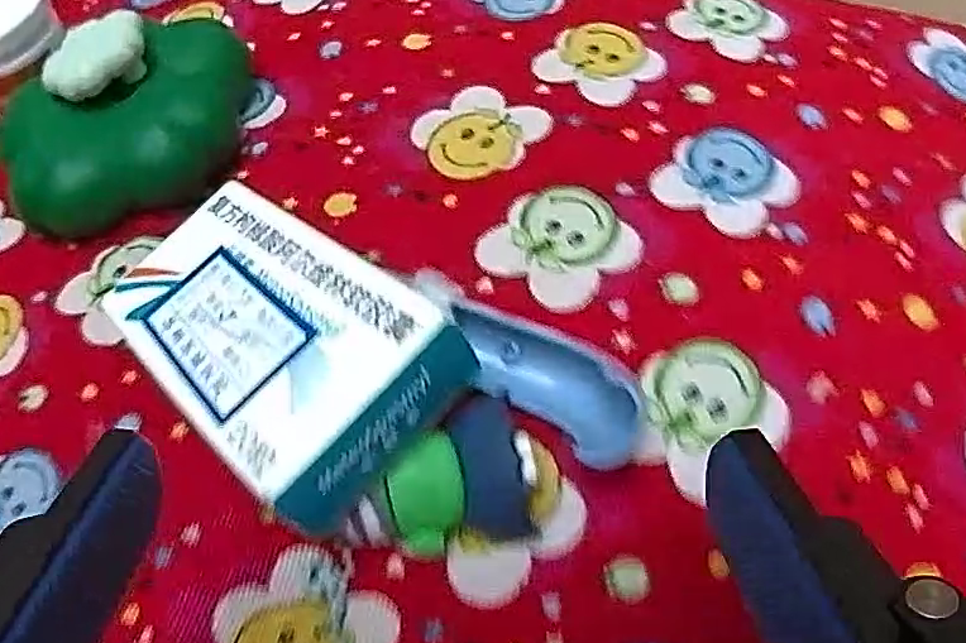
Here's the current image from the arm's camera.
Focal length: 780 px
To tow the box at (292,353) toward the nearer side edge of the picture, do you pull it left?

yes

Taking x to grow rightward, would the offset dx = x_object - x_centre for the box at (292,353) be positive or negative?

negative

